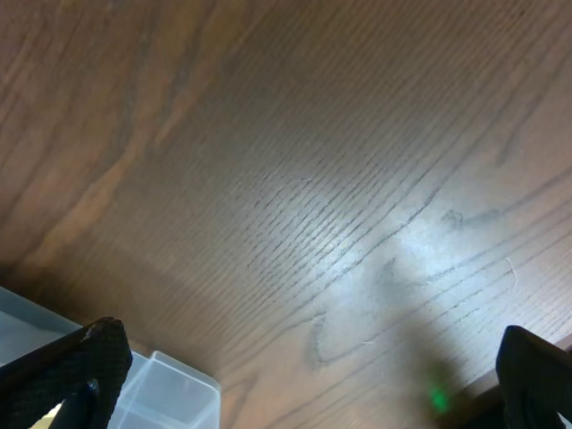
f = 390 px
> Work out how far the spot at pixel (254, 97) is from the camera's viewpoint. No need to be exact.
9 in
> in the picture how much farther away the spot at pixel (480, 248) is than the spot at pixel (89, 341)
No need to be exact.
8 in
> Compute the depth of the spot at pixel (268, 356) in camera coordinates. No need to be exact.
13 in
> If you stretched a string from the spot at pixel (293, 55) straight to the spot at pixel (190, 144), how long would it be? No need to be exact.
3 in
> is the camera less than 20 in away from the spot at pixel (161, 221)
yes
